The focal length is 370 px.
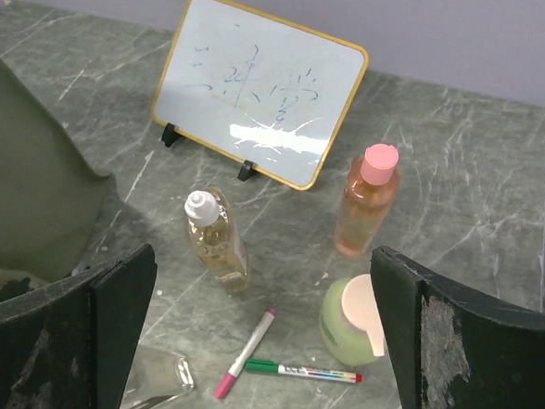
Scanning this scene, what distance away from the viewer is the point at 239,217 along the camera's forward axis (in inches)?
21.28

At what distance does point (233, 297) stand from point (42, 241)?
0.817 ft

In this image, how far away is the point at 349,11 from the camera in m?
0.571

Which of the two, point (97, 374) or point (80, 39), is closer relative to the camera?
point (97, 374)

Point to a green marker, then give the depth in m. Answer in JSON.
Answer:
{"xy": [302, 370], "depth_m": 0.435}

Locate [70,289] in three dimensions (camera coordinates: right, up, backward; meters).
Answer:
(-0.050, -0.021, -0.090)

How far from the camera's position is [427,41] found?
1.867 ft

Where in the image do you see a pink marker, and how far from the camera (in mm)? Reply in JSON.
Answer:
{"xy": [247, 354], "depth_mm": 447}

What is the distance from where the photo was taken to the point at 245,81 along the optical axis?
543 mm

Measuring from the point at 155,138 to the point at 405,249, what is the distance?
43.5cm

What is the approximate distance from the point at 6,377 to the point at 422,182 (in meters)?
0.559

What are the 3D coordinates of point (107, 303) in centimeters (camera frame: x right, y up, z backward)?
(-4.7, -2.8, -10.2)

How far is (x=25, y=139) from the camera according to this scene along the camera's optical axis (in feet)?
1.354

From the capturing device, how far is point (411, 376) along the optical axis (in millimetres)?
108

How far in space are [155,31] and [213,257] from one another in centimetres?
57.4

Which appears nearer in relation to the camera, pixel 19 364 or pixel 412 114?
pixel 19 364

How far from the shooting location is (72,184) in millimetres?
496

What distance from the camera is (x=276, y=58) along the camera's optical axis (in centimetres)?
52.5

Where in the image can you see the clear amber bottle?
(216, 239)

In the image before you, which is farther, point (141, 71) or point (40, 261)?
point (141, 71)
